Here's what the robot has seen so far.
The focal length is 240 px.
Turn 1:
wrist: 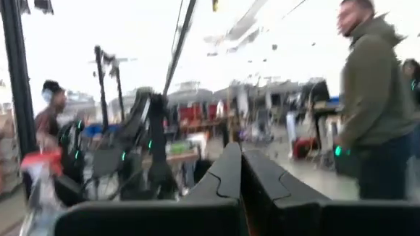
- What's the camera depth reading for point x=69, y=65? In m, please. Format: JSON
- {"estimate_m": 4.15}
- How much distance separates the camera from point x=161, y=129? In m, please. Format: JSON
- {"estimate_m": 0.77}
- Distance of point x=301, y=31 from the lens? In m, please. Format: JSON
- {"estimate_m": 4.69}
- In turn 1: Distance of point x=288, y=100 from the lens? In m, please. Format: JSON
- {"estimate_m": 4.98}
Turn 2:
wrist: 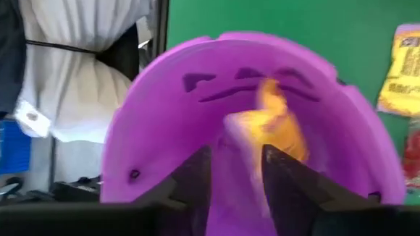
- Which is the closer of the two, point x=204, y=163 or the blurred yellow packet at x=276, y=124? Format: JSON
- {"estimate": "point x=204, y=163"}
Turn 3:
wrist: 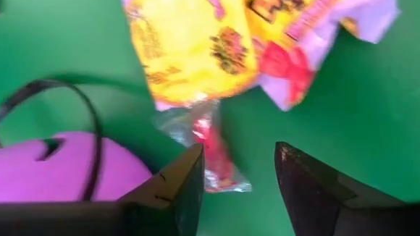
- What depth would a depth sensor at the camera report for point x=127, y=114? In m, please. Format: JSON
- {"estimate_m": 0.18}
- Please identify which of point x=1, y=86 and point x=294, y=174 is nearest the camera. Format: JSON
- {"estimate": "point x=294, y=174"}
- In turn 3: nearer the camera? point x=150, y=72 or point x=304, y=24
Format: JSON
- {"estimate": "point x=304, y=24"}
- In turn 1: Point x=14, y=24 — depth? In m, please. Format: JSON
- {"estimate_m": 0.71}
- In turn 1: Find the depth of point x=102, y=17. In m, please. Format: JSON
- {"estimate_m": 3.96}
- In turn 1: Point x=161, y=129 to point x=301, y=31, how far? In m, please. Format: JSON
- {"estimate_m": 4.76}
